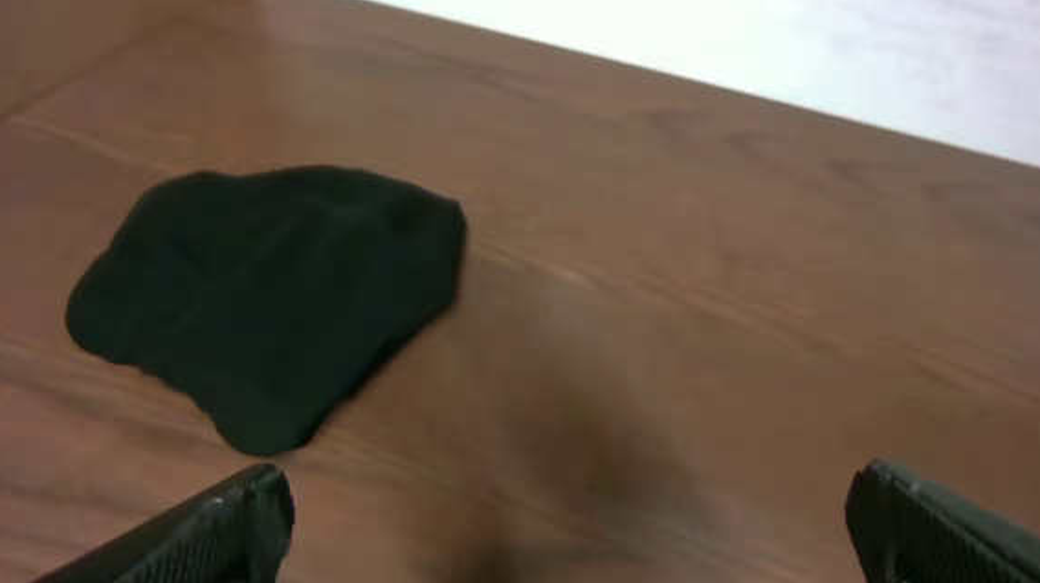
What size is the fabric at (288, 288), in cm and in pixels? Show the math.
Physical size ≈ 18.7 cm
Edges: (145, 194), (390, 355)
Apparent size = √((390 − 145)² + (355 − 194)²) = 293 px
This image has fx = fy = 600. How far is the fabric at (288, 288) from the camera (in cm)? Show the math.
Depth = focal length × physical size ÷ apparent size = 600 × 18.7 ÷ 293 = 38.3 cm
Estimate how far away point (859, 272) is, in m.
0.504
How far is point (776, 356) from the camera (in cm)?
43.2
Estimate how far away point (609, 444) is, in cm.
36.9
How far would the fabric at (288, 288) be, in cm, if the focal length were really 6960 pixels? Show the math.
Depth = focal length × physical size ÷ apparent size = 6960 × 18.7 ÷ 293 = 444.2 cm
